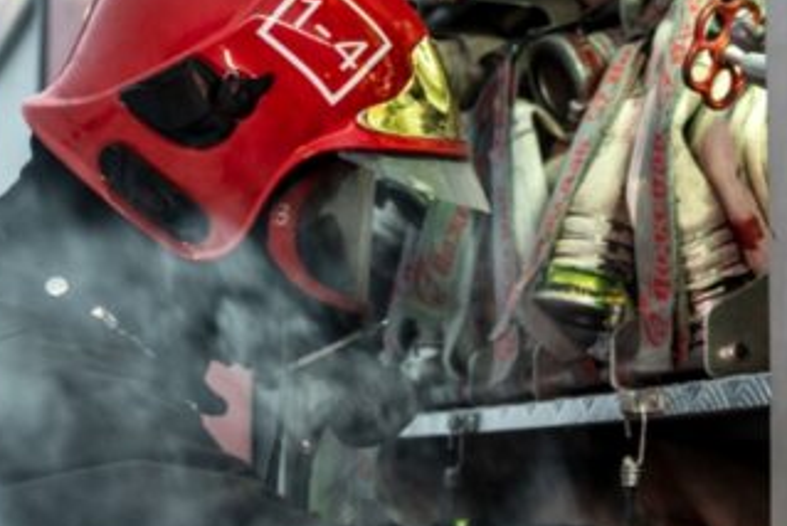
the red firefighter helmet @ x=245, y=80 range from camera - 5.9 feet
